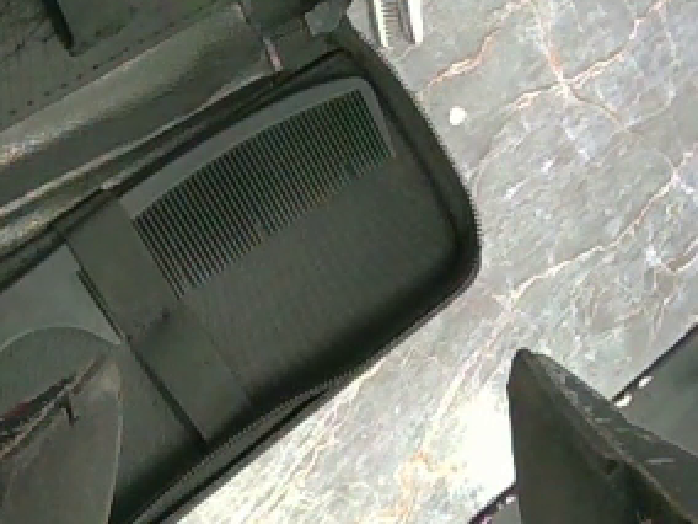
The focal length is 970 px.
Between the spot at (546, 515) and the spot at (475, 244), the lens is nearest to the spot at (546, 515).
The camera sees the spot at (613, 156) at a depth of 41 centimeters.
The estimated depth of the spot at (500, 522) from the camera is 39 centimeters.
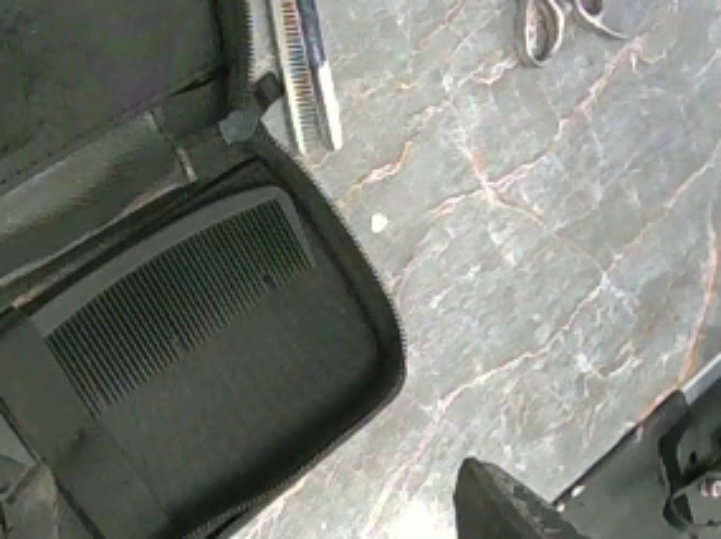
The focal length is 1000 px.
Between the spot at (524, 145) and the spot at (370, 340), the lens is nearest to the spot at (370, 340).
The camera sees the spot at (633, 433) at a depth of 46 centimeters.
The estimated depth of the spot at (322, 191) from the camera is 34 centimeters.
